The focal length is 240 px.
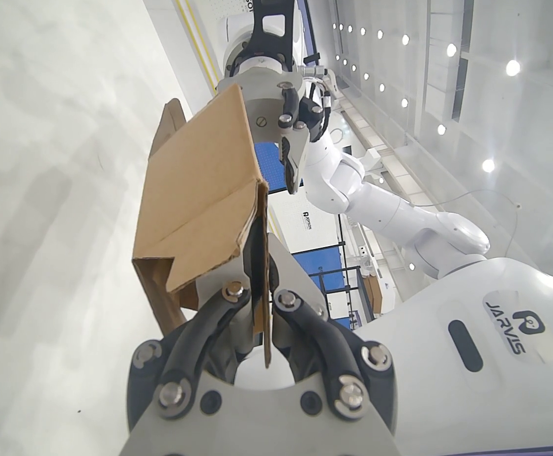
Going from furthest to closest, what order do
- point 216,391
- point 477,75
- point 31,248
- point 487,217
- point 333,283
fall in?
point 487,217 > point 477,75 > point 333,283 > point 31,248 > point 216,391

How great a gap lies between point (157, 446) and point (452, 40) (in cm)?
579.5

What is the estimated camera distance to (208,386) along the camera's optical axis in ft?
0.193

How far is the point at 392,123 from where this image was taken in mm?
5900

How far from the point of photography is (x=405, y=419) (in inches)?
12.50

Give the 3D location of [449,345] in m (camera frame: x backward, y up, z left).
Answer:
(-0.321, -0.163, -0.242)

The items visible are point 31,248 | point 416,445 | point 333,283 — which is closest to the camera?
point 31,248

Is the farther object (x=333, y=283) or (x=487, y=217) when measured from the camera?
(x=487, y=217)

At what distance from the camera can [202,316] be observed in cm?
7.8

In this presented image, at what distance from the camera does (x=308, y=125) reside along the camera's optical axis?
17.3cm

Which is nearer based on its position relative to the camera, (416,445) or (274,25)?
(274,25)

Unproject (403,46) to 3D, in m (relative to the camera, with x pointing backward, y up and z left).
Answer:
(-4.896, 3.762, -2.638)

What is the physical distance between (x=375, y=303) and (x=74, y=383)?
206.7 cm

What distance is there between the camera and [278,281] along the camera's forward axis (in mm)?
99

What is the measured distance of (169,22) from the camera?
1.993 meters

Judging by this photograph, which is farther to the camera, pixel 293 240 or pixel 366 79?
pixel 366 79

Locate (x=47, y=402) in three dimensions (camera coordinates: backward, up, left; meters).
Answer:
(-0.156, -0.138, 0.181)

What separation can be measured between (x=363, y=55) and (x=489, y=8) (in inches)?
132.16

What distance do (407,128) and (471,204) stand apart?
227.4 cm

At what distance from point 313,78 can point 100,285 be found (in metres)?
0.311

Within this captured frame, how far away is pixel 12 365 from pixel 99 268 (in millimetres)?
110

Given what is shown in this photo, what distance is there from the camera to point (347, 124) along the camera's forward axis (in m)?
6.562

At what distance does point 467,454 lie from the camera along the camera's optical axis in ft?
0.907
